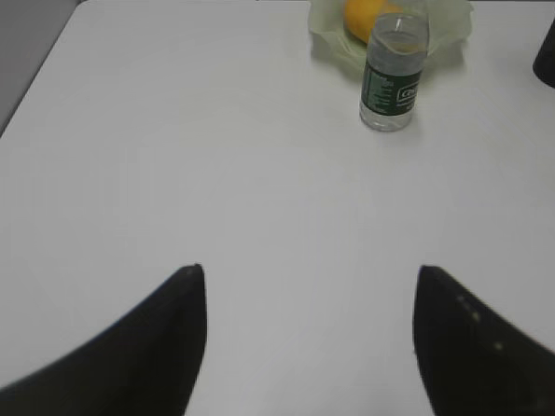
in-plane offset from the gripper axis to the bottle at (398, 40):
right by 9.0 centimeters, up by 3.7 centimeters
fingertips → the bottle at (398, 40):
36.2 centimeters
